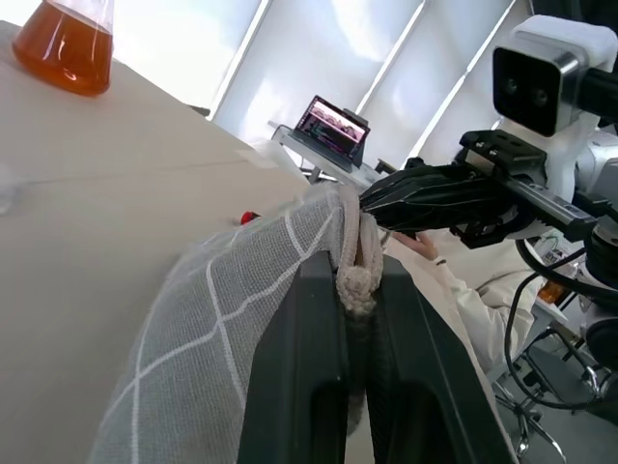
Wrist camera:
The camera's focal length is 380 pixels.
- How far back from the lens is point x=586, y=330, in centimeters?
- 30.7 centimeters
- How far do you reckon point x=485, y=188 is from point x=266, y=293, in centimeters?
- 13.5 centimeters
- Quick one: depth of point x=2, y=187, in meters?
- 0.231 meters
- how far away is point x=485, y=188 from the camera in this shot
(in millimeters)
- 190 millimeters
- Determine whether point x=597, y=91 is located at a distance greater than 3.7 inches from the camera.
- yes
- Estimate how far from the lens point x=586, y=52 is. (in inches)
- 6.0 inches
